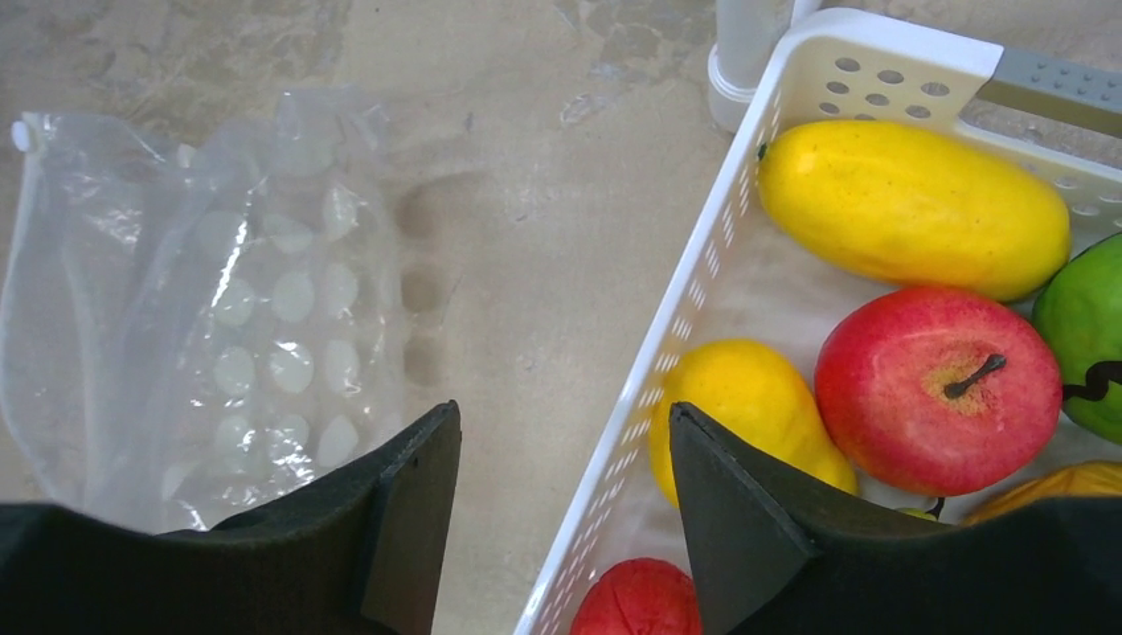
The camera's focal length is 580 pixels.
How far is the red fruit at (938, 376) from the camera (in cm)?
20.1
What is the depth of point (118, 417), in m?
0.364
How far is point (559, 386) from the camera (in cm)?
29.2
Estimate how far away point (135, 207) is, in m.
0.330
